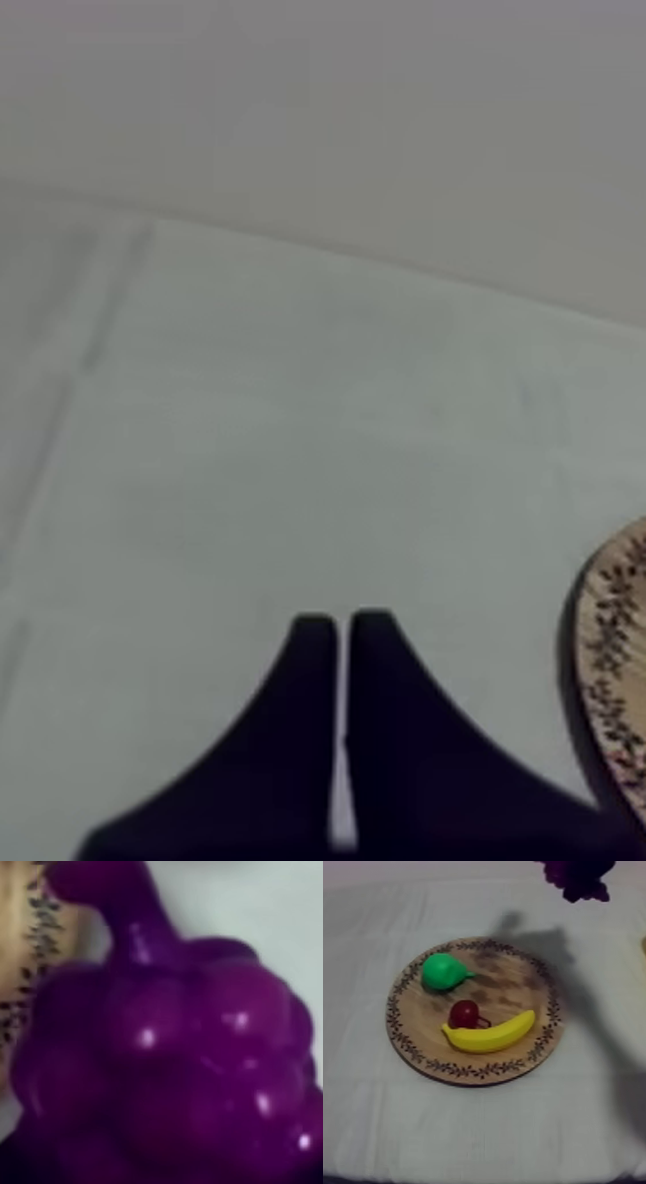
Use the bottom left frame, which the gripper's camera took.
real distance point column 77, row 946 to point column 252, row 922 (inches) ... 4.4
viewer distance to point column 252, row 922 (inches) ... 12.1
point column 192, row 896 observed depth (inches) ... 11.7
range to point column 164, row 867 (inches) ... 11.4
lens-to-point column 264, row 938 distance (inches) ... 12.2
